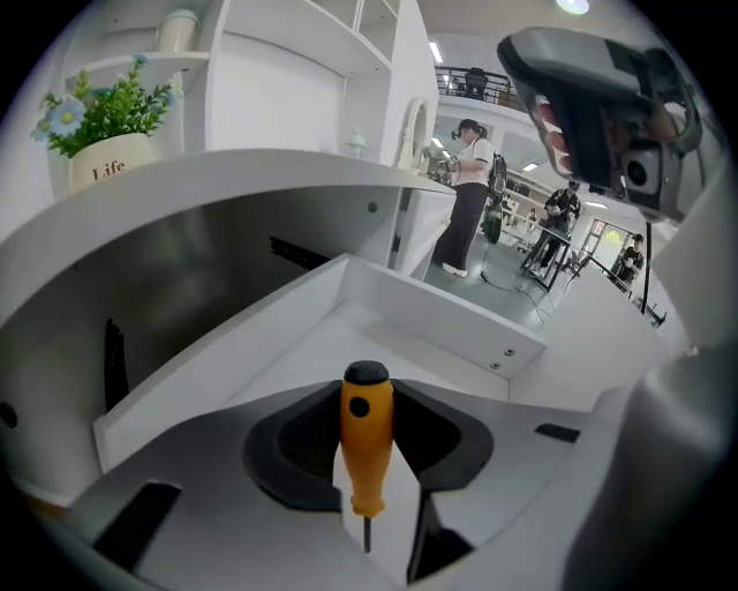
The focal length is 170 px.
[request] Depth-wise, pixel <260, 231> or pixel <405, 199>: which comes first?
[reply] Pixel <405, 199>.
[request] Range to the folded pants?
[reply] Not in frame.
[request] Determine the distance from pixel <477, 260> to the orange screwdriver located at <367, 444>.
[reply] 241.7cm.
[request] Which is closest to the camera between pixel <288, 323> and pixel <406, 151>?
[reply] Pixel <288, 323>.
